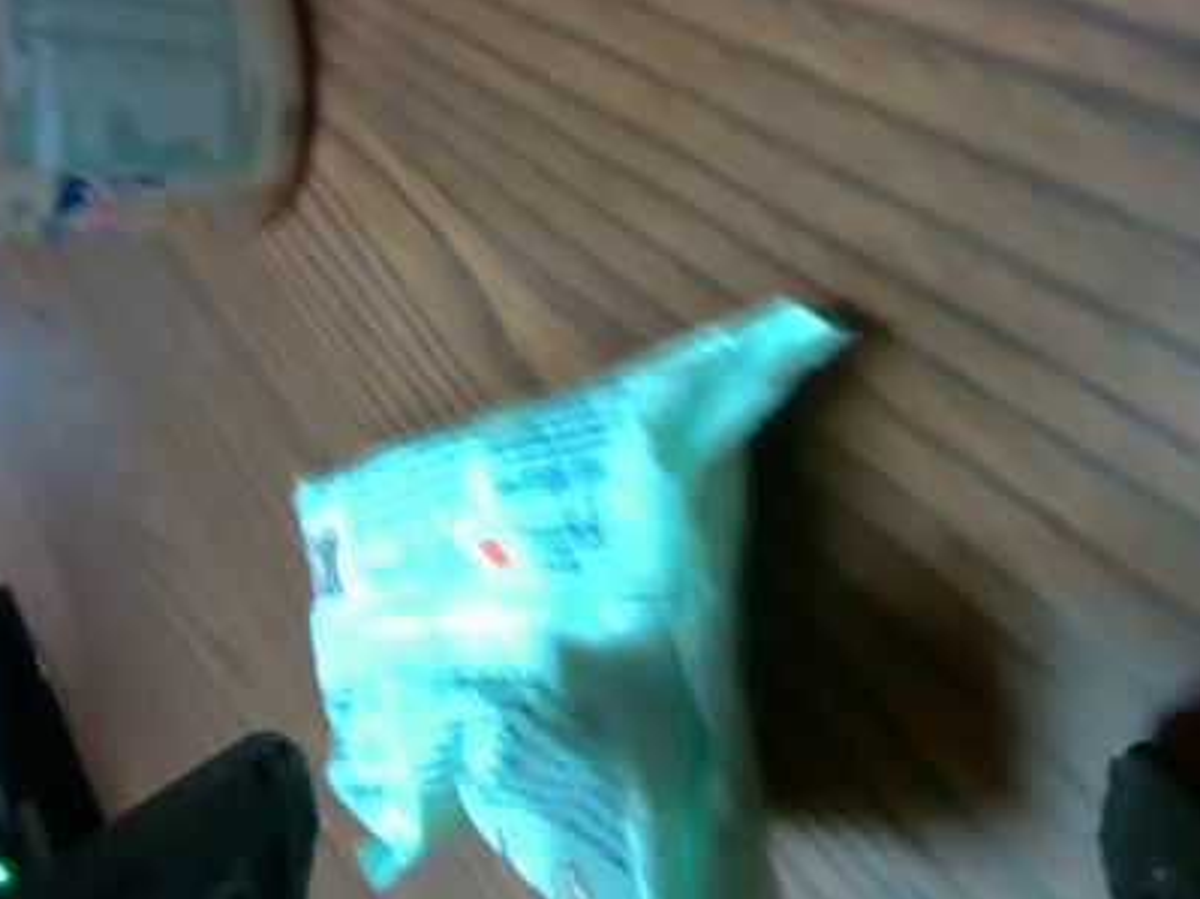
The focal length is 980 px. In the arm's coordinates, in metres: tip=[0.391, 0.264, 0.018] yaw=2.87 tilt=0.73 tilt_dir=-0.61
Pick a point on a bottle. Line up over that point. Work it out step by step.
Bottle: at (43, 88)
Going straight down, the gripper lands at: (762, 770)
Offset right in the image ≈ -0.134 m
Offset up in the image ≈ 0.076 m
Image right, in the arm's axes = (cos(yaw), sin(yaw)) = (cos(2.87), sin(2.87)) = (-0.963, 0.268)
Image up, in the arm's axes = (-sin(yaw), cos(yaw)) = (-0.268, -0.963)
Move = offset right × image right + offset up × image up = -0.134 × (-0.963, 0.268) + 0.076 × (-0.268, -0.963) = (0.109, -0.109) m
Goal = tip + move = (0.391, 0.264) + (0.109, -0.109) = (0.500, 0.155) m
Distance to move = √(0.109² + (-0.109)²) = 0.154 m
Lined up before moving (within 0.02 m)? 0.154 ≥ 0.02, so no
